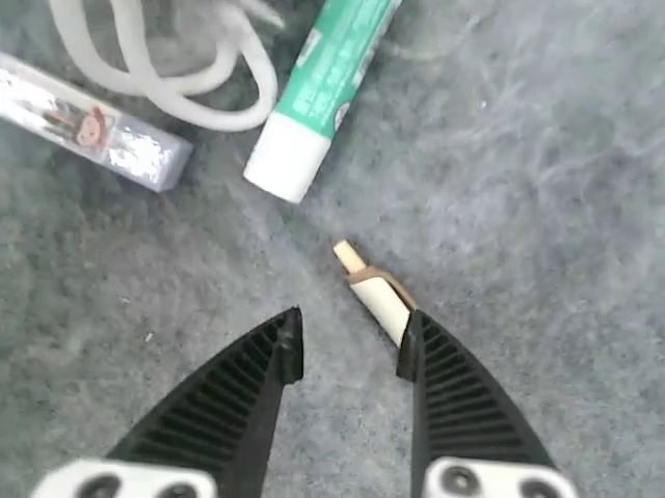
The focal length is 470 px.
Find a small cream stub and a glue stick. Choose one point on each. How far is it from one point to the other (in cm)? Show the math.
Small cream stub: at (373, 289), depth ≈ 15.4 cm
Glue stick: at (317, 93), depth ≈ 13.4 cm
Offset across the image ≈ 6.0 cm
Depth offset = 15.4 - 13.4 = 2.0 cm
Straight-line distance = √(offset across the image² + depth offset²) = √(6.0² + 2.0²) = 6.3 cm
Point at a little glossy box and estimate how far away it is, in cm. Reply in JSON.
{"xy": [95, 125], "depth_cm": 13.9}
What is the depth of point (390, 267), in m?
0.161
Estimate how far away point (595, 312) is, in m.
0.167
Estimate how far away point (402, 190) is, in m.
0.157
